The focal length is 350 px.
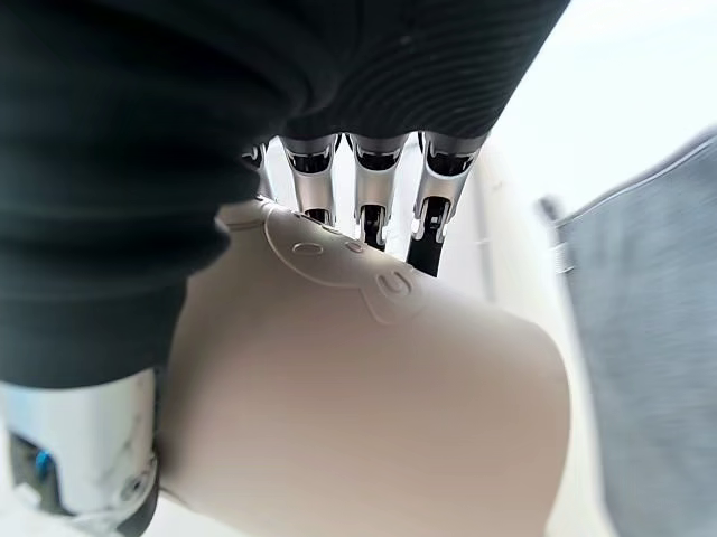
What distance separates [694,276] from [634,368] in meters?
0.104

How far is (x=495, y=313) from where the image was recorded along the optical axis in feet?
0.357

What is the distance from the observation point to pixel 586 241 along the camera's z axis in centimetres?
31.7

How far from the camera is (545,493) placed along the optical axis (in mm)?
87

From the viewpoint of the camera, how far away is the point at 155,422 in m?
0.076

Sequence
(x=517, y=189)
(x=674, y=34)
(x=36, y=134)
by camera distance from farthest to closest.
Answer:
(x=517, y=189) > (x=674, y=34) > (x=36, y=134)

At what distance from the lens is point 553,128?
1.159ft

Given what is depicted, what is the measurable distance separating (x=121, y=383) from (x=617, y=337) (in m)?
0.349

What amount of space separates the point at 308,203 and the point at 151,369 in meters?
0.099

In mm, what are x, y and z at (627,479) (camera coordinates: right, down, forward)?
(250, 165, 308)

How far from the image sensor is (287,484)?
0.081 m

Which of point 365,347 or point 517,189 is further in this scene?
point 517,189

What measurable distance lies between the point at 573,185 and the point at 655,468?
0.242 metres

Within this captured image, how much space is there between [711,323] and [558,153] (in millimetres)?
223

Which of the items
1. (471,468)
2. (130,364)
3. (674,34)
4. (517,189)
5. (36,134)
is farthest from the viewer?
(517,189)

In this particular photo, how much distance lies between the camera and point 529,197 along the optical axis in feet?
1.461

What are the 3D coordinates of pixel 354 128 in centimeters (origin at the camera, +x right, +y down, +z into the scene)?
(0.4, -4.0, 8.8)

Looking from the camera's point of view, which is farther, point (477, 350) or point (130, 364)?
point (477, 350)

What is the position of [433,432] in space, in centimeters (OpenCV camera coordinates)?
(2.2, 3.5, 8.6)

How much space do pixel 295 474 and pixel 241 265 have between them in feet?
0.166

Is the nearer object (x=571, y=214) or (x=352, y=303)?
(x=352, y=303)

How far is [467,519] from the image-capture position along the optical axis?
0.285ft

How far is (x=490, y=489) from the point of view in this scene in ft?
0.283
